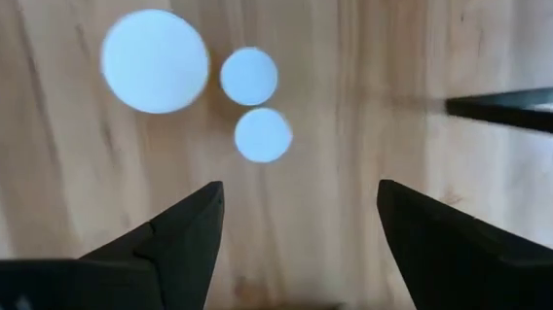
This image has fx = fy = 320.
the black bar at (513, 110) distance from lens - 5.8 inches
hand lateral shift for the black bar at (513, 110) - 3.9 inches right
